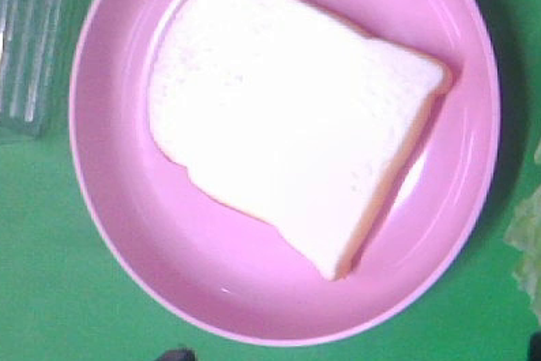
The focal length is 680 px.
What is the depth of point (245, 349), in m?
0.351
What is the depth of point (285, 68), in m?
0.304
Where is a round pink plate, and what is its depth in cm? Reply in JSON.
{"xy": [215, 264], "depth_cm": 34.4}
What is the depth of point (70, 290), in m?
0.387
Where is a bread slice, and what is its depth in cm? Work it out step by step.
Location: (290, 112)
Edges: (159, 47), (396, 177)
Size in pixels = sqrt((396 - 159)^2 + (177 - 47)^2) = 270 px
Actual size ≈ 13.2 cm
Depth = focal length * actual size / size in pixels = 680 * 13.2 / 270 = 33.2 cm
